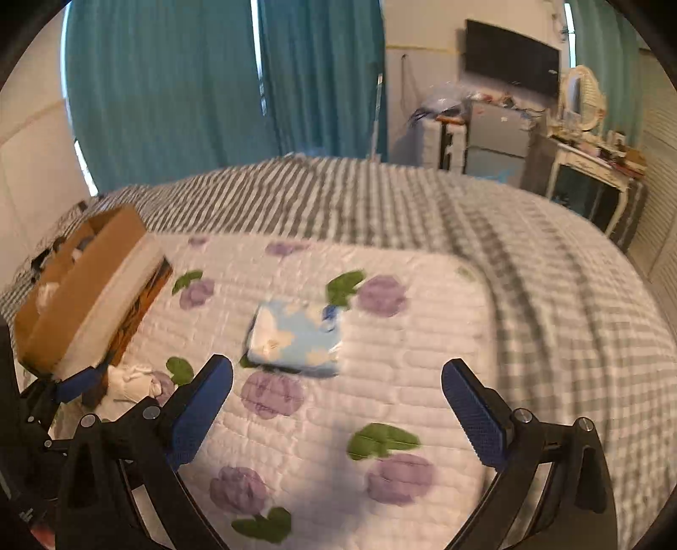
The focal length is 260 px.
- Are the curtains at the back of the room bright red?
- No, they're teal.
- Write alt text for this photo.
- Black gripper jaws reach over a floral quilted mat on a checked bed in a bedroom.
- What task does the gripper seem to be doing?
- Picking up a small packet
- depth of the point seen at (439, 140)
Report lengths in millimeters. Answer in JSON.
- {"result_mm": 1257}
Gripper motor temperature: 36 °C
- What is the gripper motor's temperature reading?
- The gripper motor temperature reads 36 °C.
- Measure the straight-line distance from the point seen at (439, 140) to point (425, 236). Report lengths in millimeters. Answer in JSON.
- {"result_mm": 1320}
